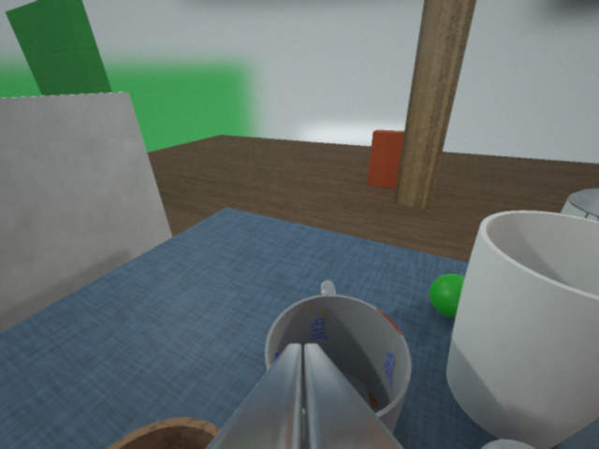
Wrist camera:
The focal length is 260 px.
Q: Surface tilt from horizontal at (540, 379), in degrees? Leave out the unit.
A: 86
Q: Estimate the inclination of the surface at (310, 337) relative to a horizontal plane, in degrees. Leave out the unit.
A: 88
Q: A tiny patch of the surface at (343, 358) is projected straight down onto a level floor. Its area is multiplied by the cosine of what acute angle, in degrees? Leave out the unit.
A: 86
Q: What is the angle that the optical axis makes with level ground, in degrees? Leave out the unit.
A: 28
